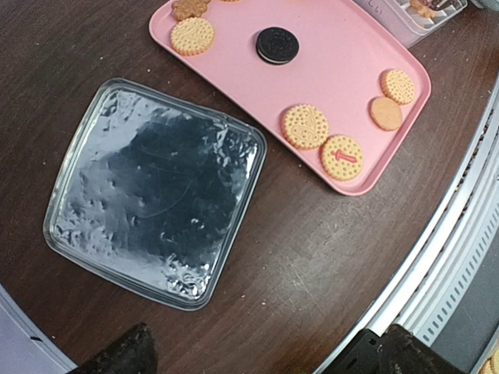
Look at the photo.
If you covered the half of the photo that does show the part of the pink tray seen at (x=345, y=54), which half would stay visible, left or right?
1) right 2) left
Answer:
2
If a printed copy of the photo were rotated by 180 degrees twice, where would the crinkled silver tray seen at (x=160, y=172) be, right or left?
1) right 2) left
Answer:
2
